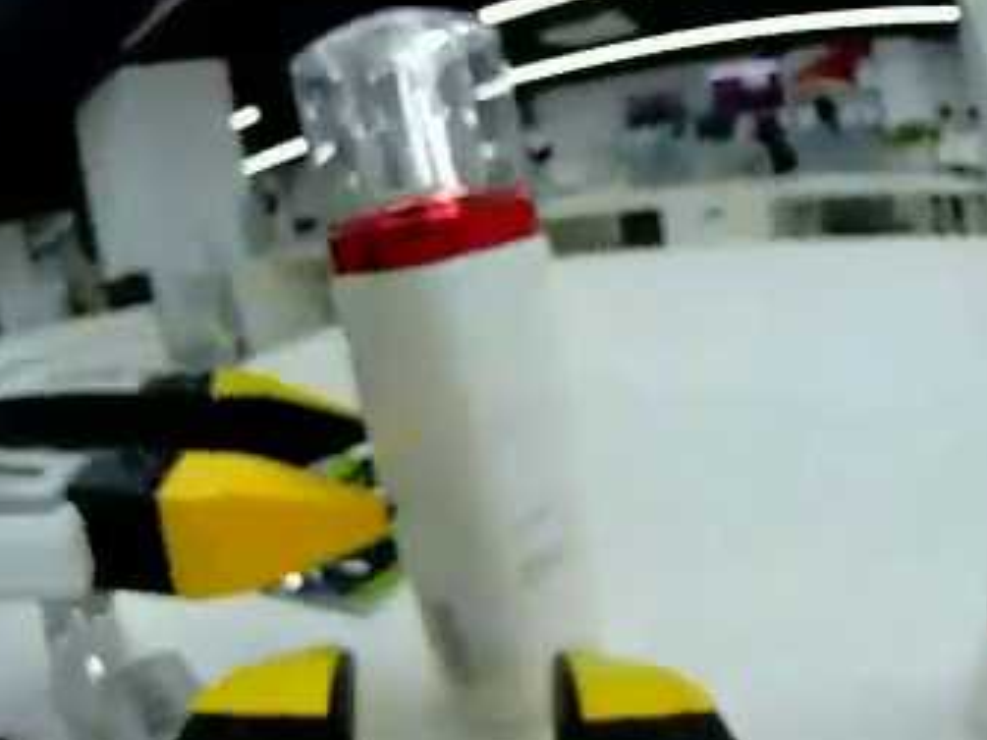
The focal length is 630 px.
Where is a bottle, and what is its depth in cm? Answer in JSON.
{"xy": [461, 443], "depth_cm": 11.6}
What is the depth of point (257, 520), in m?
0.112
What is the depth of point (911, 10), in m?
3.036
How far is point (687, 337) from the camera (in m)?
0.444
